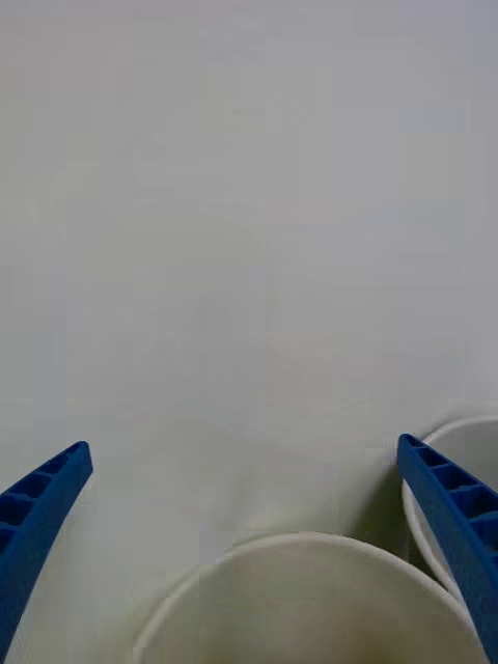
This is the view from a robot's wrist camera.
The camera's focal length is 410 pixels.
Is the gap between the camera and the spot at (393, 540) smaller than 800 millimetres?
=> yes
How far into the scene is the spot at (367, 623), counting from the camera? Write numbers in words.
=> two hundred sixty-eight millimetres
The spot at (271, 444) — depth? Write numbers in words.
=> two hundred sixty-six millimetres
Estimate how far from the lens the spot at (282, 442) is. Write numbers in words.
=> two hundred seventy millimetres
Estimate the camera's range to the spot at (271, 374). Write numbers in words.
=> two hundred fifty-nine millimetres
